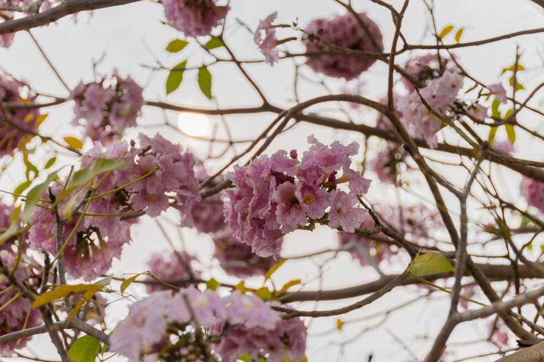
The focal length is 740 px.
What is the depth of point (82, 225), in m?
1.084
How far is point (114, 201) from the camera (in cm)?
107.7
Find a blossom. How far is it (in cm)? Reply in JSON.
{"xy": [290, 193], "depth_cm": 85.6}
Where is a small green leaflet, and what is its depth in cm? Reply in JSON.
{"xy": [91, 174], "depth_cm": 70.7}
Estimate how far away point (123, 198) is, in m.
1.088
